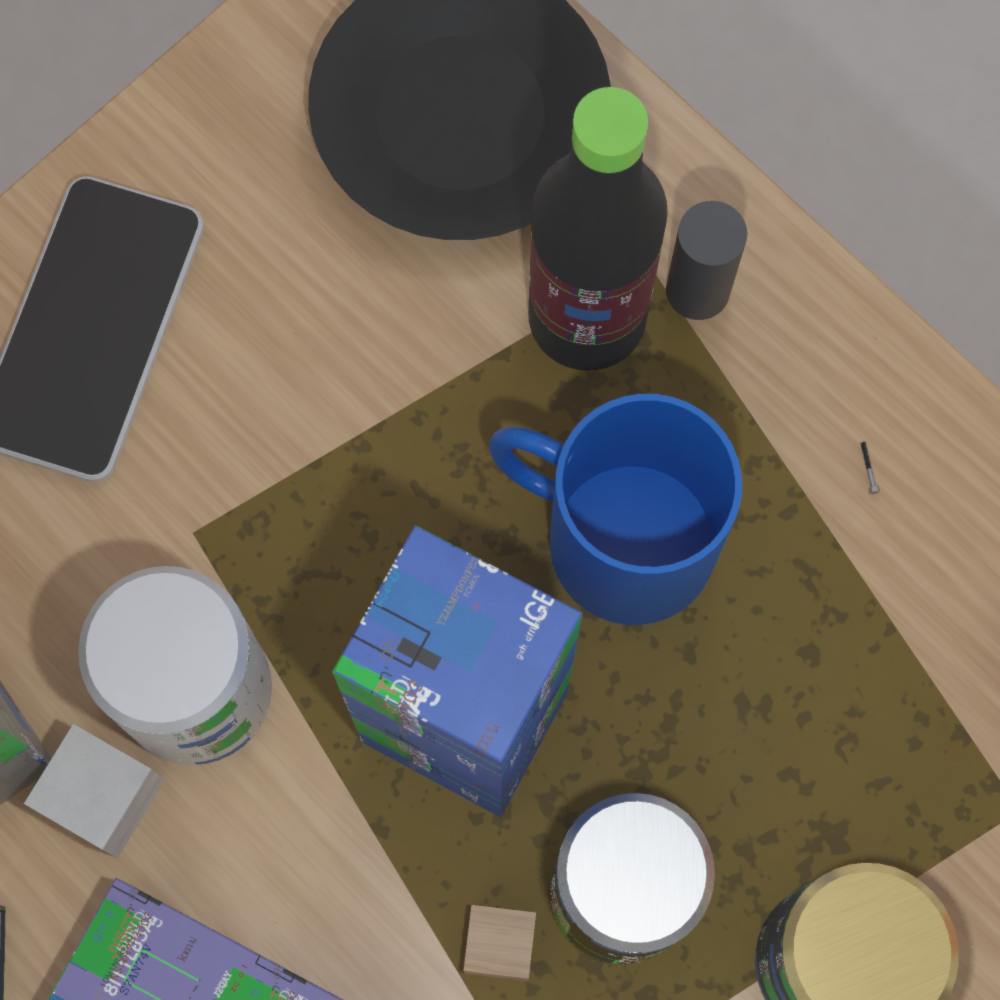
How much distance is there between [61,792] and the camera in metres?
0.99

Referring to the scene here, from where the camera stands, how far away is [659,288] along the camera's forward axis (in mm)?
1098

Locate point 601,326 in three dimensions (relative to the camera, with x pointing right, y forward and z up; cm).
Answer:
(4.8, 102.2, 8.2)

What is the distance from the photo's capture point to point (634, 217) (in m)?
0.93

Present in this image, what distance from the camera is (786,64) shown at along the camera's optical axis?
1.95m

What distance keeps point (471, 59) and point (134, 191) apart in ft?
0.61

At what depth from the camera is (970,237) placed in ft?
6.26

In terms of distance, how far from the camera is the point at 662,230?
0.96 meters

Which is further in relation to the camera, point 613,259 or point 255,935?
point 255,935

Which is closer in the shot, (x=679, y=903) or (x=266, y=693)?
(x=679, y=903)

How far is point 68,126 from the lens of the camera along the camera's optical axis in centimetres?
193.5

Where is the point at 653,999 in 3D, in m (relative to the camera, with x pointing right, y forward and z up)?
(0.071, 1.009, -0.233)

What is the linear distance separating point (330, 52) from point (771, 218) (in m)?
0.24

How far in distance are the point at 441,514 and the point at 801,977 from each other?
29.6 centimetres

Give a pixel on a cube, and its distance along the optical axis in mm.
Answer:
(95, 791), 991 mm

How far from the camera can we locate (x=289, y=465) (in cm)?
107.4

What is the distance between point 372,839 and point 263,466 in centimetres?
19.2

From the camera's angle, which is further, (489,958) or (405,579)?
(489,958)

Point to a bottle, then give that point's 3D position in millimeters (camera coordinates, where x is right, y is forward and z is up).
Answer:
(596,237), at (42, 934, 113)
